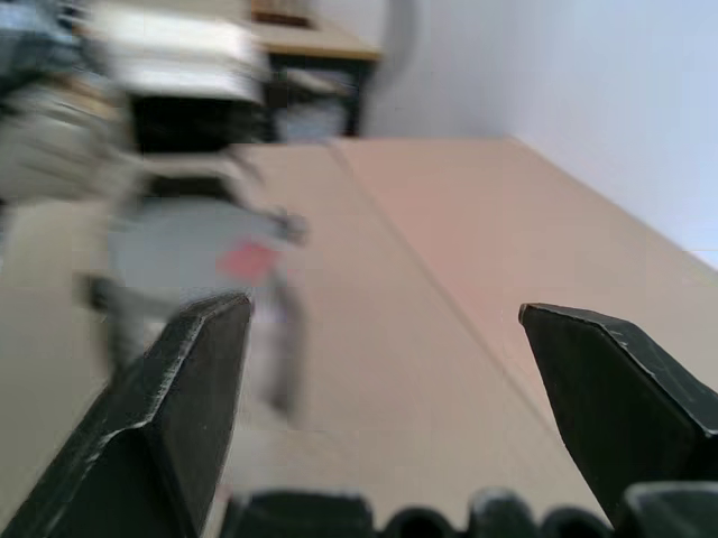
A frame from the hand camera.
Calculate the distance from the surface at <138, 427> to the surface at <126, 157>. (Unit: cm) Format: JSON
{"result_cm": 12.6}
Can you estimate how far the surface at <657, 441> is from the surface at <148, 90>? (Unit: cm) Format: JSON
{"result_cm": 14.4}
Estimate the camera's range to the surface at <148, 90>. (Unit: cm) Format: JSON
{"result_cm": 12.8}
